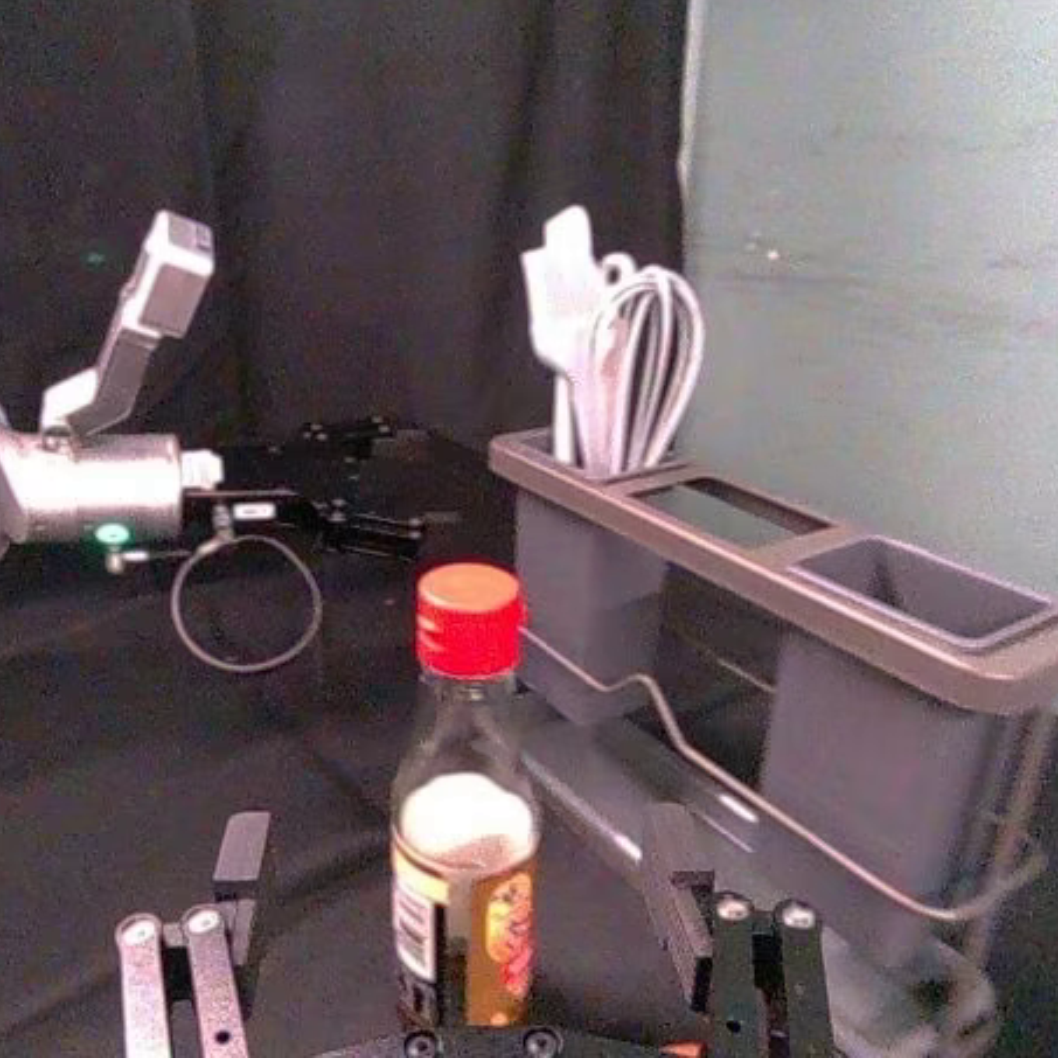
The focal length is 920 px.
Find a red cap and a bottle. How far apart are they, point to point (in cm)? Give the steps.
Red cap: at (472, 613), depth ≈ 25.1 cm
Bottle: at (468, 823), depth ≈ 26.2 cm
Offset across the image ≈ 6.2 cm
Depth offset = 26.2 - 25.1 = 1.1 cm
Distance = √(offset across the image² + depth offset²) = √(6.2² + 1.1²) = 6.3 cm
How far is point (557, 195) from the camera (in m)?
0.960
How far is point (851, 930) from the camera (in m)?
0.303
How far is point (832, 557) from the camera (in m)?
0.303
